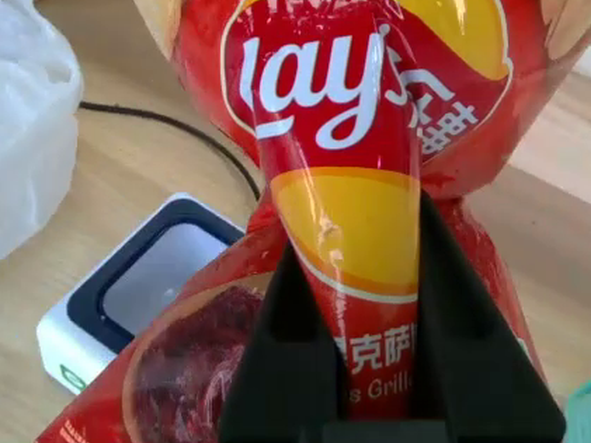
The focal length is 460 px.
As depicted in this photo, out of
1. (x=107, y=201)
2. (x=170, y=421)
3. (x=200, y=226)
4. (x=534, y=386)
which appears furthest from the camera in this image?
(x=107, y=201)

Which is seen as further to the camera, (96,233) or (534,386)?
(96,233)

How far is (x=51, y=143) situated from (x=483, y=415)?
29.0 centimetres

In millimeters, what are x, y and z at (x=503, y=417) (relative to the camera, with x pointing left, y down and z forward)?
(-29, 27, 61)

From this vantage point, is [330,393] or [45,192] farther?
[45,192]

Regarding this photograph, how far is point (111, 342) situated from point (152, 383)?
140 mm

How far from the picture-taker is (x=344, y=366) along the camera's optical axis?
0.074 meters

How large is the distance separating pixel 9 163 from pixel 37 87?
0.152 ft

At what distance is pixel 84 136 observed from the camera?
0.380 meters

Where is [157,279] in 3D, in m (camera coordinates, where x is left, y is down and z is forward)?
(0.073, 0.031, 0.253)

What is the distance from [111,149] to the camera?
0.378 m

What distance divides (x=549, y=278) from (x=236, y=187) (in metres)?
0.293

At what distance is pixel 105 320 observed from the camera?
236 mm

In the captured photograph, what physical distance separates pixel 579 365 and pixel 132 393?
1.229 ft

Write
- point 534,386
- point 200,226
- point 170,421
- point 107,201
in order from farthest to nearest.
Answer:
1. point 107,201
2. point 200,226
3. point 170,421
4. point 534,386

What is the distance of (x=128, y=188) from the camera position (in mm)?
359

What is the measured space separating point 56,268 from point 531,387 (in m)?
0.309

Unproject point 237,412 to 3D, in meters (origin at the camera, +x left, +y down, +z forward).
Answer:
(0.008, 0.027, 0.067)

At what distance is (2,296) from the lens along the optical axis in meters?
0.292

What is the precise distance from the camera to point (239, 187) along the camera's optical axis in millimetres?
383

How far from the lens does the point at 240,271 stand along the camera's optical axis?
115 mm

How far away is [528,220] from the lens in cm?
44.3

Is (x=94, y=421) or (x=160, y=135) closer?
(x=94, y=421)
